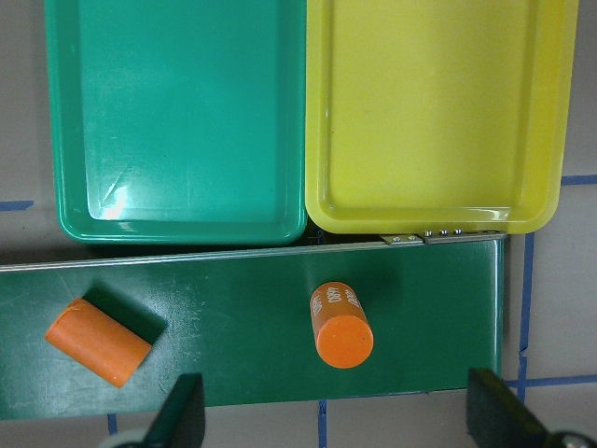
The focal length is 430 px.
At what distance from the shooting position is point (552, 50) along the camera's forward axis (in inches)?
17.02

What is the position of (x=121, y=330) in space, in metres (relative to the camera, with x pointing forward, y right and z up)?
(0.406, -0.167, -0.100)

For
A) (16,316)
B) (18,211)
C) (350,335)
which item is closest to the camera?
(350,335)

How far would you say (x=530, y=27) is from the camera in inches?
17.51

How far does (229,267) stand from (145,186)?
13.5 cm

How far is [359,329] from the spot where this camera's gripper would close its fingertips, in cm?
18.8

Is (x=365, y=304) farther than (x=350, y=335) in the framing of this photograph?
Yes

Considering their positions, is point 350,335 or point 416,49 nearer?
point 350,335

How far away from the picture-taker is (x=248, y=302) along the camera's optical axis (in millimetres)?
413

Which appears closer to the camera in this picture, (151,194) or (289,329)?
(289,329)

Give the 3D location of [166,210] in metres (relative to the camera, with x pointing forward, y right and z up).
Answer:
(0.462, -0.143, 0.015)

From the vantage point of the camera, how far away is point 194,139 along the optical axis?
1.484ft

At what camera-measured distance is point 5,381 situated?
413 mm

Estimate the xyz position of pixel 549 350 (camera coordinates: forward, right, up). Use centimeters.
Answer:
(50.9, 29.3, -14.9)

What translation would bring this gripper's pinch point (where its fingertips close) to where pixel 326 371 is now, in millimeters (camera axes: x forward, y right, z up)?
(268, 13, -87)

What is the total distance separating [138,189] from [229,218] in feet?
0.326

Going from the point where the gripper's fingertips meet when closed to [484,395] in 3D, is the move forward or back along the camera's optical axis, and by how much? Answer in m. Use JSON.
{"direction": "back", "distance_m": 0.029}

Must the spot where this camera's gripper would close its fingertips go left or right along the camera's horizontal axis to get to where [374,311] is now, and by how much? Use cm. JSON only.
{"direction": "right", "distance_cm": 6.0}

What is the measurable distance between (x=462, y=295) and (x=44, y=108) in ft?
1.509

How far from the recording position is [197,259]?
40.4 centimetres

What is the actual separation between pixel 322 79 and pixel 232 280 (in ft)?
0.701

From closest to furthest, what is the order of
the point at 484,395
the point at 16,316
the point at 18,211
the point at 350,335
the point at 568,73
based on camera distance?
1. the point at 484,395
2. the point at 350,335
3. the point at 16,316
4. the point at 568,73
5. the point at 18,211

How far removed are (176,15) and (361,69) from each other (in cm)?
19.3

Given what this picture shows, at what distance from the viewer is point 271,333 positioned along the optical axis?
1.374 ft

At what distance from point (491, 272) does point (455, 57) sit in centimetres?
22.3

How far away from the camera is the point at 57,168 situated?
43.4 centimetres

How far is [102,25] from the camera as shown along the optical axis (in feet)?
1.412
